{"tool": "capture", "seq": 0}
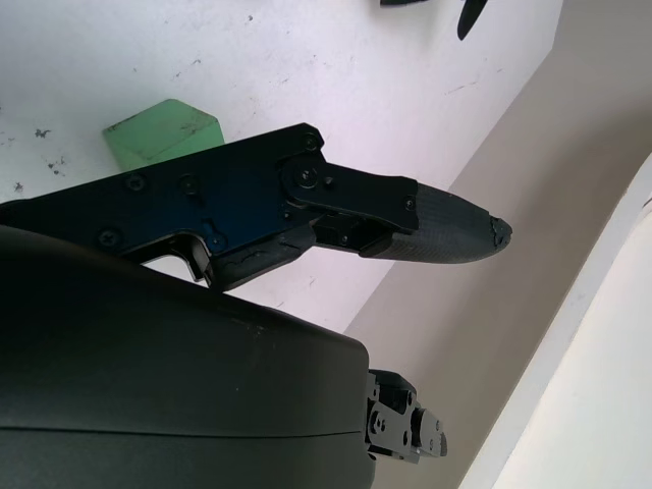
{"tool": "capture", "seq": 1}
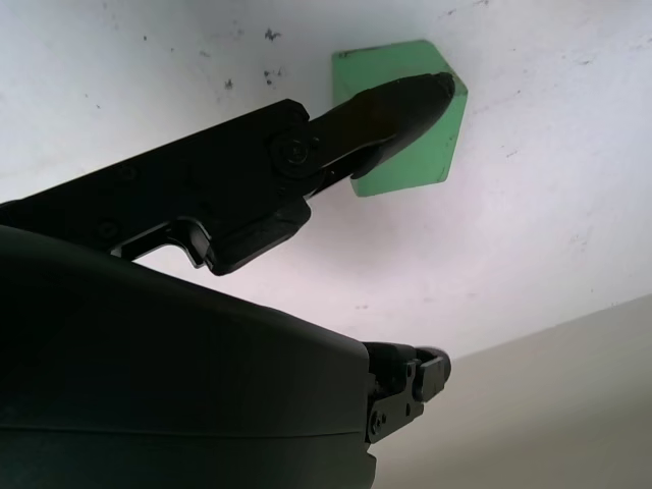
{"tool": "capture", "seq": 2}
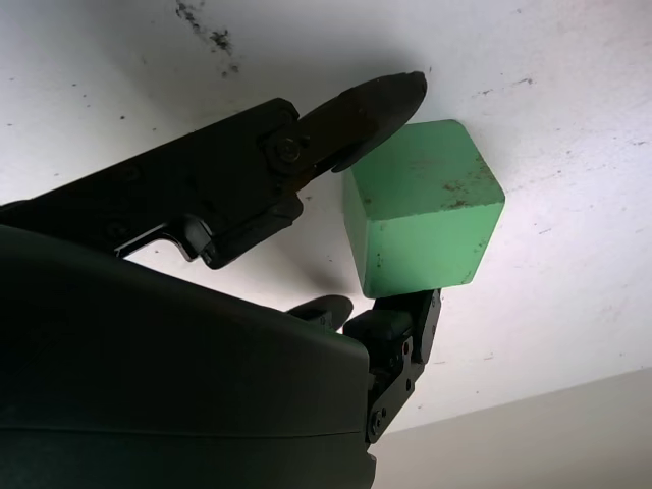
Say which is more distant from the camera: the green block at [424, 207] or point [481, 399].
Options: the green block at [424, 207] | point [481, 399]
point [481, 399]
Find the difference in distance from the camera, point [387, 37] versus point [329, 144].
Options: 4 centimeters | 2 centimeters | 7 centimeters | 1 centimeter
4 centimeters
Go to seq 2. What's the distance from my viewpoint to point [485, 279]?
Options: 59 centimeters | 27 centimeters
27 centimeters
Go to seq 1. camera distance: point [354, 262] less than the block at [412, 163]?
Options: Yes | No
No
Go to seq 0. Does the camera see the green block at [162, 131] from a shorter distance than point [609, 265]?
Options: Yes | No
Yes
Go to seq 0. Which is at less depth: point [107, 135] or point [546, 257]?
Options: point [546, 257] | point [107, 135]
point [107, 135]
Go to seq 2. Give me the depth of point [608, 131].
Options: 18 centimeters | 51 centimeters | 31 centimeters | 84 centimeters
18 centimeters
